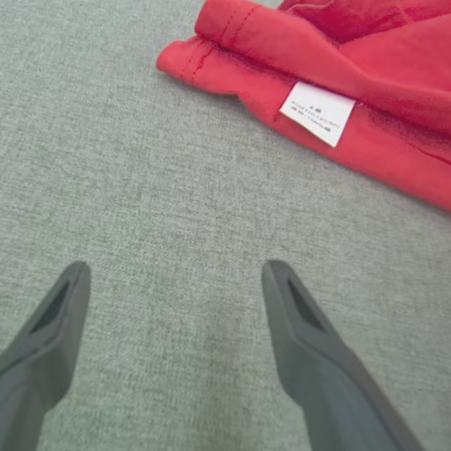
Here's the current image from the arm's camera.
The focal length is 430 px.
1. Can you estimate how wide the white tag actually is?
26 millimeters
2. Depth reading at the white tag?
174 millimeters
